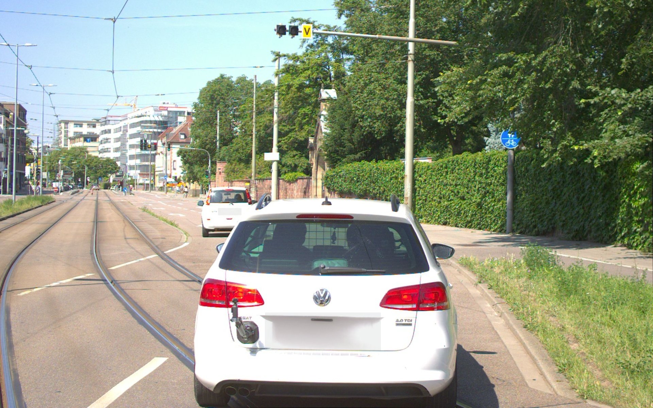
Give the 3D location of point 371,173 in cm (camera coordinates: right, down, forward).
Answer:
(216, -120, 5303)

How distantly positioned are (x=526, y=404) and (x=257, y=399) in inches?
110

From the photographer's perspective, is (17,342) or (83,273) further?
(83,273)

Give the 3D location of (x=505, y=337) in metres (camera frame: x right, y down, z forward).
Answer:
(1.95, 1.47, 12.51)

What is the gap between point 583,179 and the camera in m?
30.4

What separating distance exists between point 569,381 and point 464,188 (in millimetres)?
31614

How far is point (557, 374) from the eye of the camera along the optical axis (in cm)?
987

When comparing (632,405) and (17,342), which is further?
(17,342)

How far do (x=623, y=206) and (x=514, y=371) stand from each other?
18.2 meters

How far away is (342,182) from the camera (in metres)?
62.3

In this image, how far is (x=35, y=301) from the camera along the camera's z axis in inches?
614

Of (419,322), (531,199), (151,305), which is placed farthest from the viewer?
(531,199)

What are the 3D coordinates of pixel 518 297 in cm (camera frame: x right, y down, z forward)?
(259, 129, 1554)

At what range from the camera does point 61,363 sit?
33.6ft

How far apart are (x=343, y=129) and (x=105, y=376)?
164 feet

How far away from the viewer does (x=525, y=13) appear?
24.5 m

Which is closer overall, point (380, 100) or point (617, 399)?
point (617, 399)

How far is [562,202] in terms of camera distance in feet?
102

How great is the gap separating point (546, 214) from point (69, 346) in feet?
74.5

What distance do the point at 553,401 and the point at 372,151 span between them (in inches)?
2005

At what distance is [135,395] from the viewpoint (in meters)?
8.65

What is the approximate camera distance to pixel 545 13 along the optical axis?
26168mm

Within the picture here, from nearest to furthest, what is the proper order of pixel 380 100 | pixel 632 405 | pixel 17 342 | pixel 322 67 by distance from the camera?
pixel 632 405 < pixel 17 342 < pixel 380 100 < pixel 322 67
